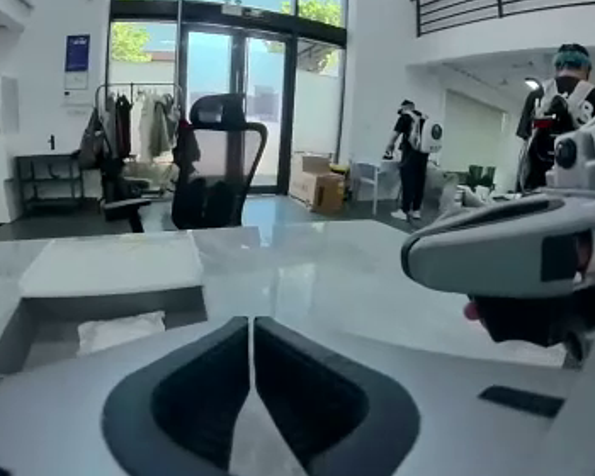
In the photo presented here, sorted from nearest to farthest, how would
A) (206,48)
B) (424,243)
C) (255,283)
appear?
(424,243) < (255,283) < (206,48)

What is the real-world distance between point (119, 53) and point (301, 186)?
2.996m

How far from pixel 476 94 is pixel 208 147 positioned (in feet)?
20.953

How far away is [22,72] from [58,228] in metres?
1.975

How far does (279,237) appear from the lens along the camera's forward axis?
0.652 meters

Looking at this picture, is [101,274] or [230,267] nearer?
[101,274]

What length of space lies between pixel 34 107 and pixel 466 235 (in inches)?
144.27

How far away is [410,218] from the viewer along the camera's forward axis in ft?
11.012

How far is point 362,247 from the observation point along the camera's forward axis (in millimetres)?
644

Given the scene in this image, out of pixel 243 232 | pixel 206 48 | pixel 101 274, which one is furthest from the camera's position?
pixel 206 48

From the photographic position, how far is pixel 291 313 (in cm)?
39.1

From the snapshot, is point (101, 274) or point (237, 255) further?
point (237, 255)

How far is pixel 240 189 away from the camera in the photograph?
3.496ft

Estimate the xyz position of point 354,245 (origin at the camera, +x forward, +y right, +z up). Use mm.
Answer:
(649, 142, -20)

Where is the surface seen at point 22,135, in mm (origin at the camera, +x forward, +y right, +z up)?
(1738, -3094, 1066)

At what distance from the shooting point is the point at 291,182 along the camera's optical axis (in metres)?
3.751

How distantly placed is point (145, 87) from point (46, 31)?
143.2cm

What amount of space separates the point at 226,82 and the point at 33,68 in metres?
2.477

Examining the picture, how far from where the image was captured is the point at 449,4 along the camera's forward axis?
9.402 ft

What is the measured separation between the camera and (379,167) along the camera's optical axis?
131.01 inches

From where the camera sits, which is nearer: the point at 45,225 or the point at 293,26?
the point at 45,225

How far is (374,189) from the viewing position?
3445mm

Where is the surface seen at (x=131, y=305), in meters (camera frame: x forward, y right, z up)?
(0.280, -0.203, -0.092)
